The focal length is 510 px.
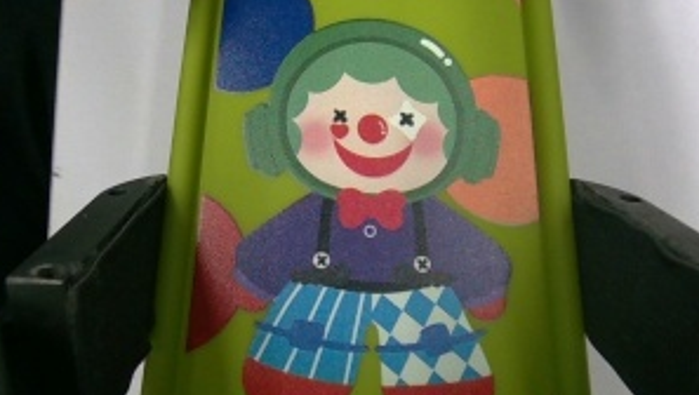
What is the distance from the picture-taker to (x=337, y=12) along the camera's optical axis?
92 mm

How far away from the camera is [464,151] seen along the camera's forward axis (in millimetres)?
87

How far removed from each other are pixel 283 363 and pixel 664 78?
0.19 metres

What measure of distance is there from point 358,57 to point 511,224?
38 mm

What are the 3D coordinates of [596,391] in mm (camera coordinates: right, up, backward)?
(78, -61, -171)

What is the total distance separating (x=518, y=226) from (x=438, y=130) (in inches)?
0.80

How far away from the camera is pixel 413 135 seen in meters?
0.09

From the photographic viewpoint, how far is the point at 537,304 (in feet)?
0.27

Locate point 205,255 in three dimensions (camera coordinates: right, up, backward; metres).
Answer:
(-0.023, -0.009, -0.081)

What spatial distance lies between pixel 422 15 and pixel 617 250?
0.05 m

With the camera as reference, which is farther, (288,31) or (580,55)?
(580,55)

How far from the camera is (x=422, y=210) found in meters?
0.08

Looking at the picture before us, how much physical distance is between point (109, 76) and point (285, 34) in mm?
126

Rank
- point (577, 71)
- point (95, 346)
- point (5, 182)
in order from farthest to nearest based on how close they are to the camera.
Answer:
point (5, 182) → point (577, 71) → point (95, 346)

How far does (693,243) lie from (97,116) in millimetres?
183

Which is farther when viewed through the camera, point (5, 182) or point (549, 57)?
point (5, 182)

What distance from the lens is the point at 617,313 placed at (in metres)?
0.08

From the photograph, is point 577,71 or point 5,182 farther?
point 5,182

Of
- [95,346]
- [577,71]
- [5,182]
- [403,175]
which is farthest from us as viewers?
[5,182]

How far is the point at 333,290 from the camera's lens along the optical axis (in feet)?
0.26

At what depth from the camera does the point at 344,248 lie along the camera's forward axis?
8.2cm

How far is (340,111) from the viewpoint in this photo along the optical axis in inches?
3.45

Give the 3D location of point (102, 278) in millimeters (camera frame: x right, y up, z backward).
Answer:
(-31, -10, -63)
